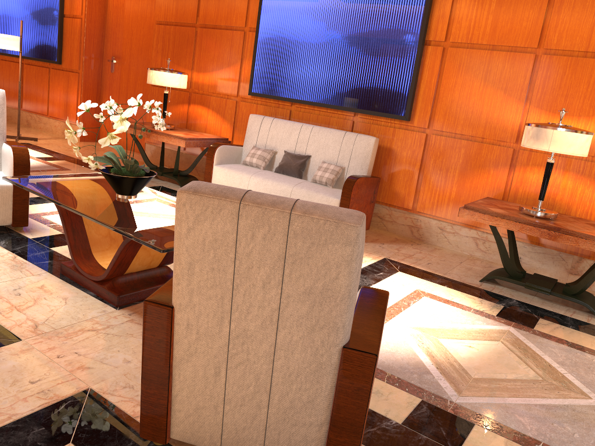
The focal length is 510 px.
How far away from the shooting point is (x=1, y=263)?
10.2 ft

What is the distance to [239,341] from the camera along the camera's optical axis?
61.2 inches

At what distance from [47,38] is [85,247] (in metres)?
6.38

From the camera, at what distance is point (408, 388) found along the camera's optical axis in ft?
7.83

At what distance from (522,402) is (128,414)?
1.76 m

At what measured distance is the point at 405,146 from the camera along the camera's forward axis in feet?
16.5

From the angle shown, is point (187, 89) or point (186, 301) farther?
point (187, 89)

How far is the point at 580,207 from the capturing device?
13.9ft

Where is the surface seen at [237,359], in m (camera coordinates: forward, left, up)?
(1.58, 0.18, -0.48)

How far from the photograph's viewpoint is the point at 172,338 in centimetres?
161

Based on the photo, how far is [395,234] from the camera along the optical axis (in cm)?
516

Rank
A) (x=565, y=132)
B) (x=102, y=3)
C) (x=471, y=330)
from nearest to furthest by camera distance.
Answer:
1. (x=471, y=330)
2. (x=565, y=132)
3. (x=102, y=3)

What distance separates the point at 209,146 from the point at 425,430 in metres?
4.28

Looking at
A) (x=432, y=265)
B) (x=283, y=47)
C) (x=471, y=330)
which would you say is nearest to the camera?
(x=471, y=330)

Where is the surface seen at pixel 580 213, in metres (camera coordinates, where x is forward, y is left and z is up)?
(4.23, -2.33, -0.09)

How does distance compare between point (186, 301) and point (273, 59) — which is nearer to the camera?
point (186, 301)

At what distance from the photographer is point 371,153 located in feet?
16.2

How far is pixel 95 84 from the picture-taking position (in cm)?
806

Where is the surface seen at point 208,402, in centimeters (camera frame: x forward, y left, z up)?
(166, 29, -65)

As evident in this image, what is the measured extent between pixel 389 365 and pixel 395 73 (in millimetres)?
3185

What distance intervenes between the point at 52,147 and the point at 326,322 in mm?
6825

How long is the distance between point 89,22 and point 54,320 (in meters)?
6.46

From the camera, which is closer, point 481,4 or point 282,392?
point 282,392
